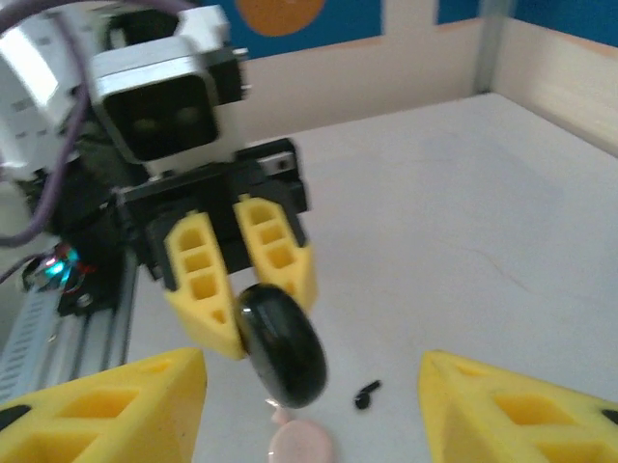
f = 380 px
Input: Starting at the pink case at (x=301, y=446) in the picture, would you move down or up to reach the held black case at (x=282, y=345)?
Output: Up
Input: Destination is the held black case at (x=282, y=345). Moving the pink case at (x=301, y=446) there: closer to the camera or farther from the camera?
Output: Closer
